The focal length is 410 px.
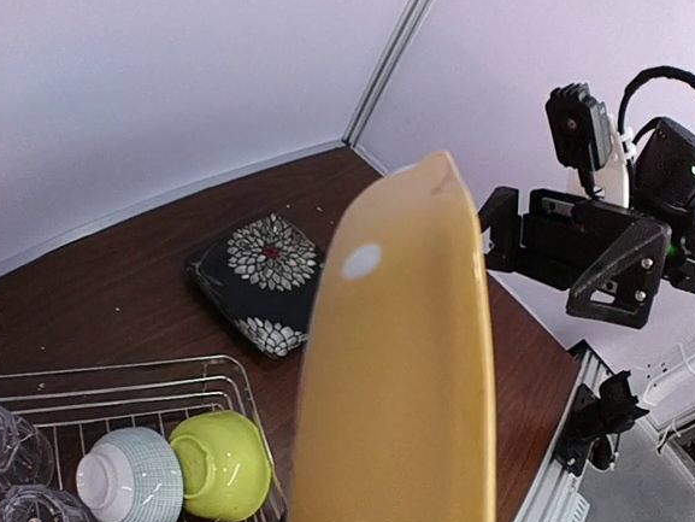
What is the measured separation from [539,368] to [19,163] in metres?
0.87

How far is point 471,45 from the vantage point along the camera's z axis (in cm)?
69.6

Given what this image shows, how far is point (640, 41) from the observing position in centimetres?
49.5

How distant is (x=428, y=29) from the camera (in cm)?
73.7

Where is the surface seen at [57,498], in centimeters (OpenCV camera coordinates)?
(-23.1, 18.1, 22.4)

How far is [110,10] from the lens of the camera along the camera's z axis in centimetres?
34.0

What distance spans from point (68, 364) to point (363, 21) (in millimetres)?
719

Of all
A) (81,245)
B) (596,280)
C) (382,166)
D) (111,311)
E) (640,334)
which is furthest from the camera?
(382,166)

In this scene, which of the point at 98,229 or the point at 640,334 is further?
the point at 640,334

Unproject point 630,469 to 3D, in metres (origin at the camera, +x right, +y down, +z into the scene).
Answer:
(0.549, 0.401, 0.582)

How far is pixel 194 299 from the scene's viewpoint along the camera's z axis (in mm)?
511

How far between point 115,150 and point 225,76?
194 mm

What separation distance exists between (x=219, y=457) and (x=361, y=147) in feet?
2.58

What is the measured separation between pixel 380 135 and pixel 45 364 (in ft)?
2.63

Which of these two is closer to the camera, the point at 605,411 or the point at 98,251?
the point at 98,251

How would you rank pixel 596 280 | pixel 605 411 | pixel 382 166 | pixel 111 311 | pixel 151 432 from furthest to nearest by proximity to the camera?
pixel 382 166
pixel 605 411
pixel 111 311
pixel 151 432
pixel 596 280

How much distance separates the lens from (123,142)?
1.606ft

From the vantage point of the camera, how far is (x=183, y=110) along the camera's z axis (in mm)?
535

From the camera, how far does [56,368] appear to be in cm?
37.7

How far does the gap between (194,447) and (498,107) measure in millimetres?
747

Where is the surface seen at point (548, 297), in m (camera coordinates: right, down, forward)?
(0.421, 0.073, 0.778)

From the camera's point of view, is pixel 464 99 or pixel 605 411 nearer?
pixel 605 411

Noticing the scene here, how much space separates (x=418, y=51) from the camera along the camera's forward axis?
30.31 inches
